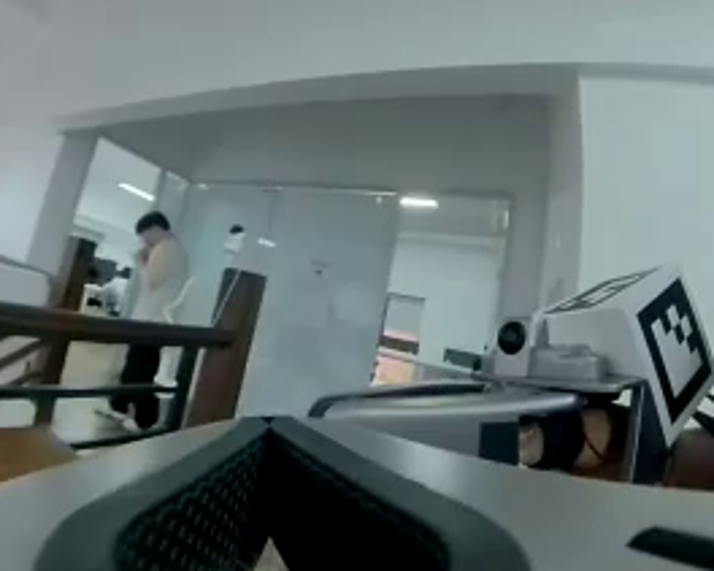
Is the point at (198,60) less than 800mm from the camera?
No

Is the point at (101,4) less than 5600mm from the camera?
Yes

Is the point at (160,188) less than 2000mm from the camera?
No

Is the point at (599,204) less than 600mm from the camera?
No

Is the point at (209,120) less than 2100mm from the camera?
No

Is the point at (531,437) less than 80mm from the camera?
No

